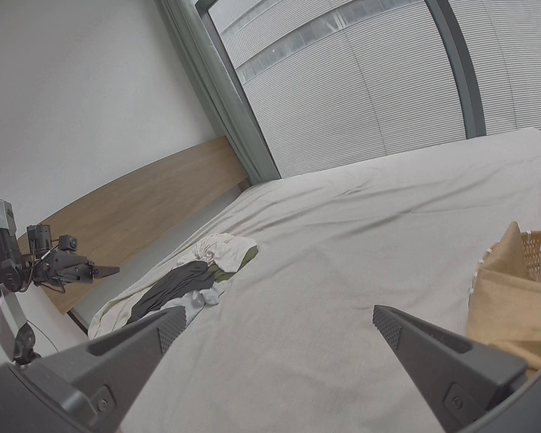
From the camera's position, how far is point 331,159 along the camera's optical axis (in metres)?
1.315

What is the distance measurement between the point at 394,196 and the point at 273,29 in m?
1.336

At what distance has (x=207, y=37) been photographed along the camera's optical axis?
1085 mm

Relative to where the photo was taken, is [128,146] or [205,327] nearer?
[205,327]

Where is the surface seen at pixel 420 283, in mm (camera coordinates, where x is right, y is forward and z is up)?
(271, 293, -124)

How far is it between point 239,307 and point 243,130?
1241 millimetres

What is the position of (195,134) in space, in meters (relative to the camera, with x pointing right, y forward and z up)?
(-0.577, 1.388, 0.619)

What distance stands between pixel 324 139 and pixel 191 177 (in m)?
0.932

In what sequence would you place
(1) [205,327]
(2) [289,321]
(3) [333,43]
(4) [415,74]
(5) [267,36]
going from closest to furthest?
(2) [289,321] < (1) [205,327] < (4) [415,74] < (3) [333,43] < (5) [267,36]

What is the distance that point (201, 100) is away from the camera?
142.0cm

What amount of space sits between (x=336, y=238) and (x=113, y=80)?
5.114 feet

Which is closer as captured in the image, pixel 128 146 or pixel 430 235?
pixel 430 235

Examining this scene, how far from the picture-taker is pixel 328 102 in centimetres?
113.0

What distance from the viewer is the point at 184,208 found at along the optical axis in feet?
3.830

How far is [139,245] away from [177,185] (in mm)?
428

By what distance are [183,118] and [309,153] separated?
978 mm

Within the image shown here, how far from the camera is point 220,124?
1436mm

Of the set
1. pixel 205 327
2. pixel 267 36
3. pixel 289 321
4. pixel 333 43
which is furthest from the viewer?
pixel 267 36

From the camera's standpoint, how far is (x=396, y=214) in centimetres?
49.6

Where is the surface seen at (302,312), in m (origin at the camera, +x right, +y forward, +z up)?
(0.063, 0.375, -0.193)

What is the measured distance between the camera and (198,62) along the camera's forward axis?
3.901 ft

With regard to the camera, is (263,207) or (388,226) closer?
(388,226)

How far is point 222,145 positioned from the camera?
147.6 cm
